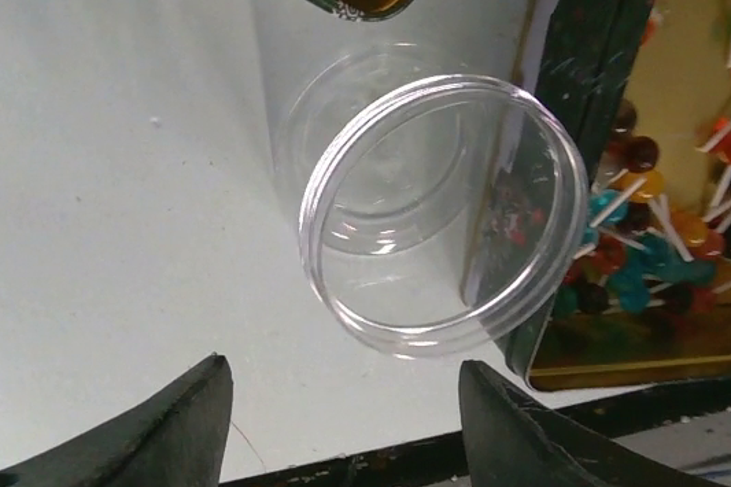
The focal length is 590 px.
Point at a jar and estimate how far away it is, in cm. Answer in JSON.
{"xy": [432, 179], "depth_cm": 22.3}
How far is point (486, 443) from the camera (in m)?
0.120
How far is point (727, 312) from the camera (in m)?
0.278
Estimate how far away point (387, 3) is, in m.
0.135
